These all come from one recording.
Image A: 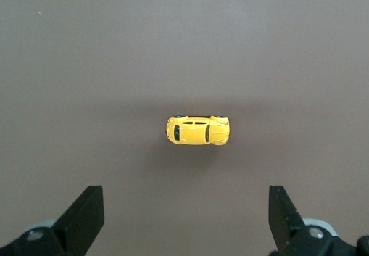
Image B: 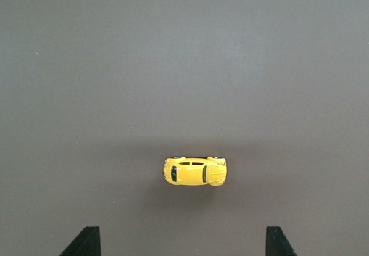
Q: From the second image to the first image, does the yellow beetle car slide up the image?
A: yes
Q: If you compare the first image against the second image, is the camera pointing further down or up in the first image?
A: down
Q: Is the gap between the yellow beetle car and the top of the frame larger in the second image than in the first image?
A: yes
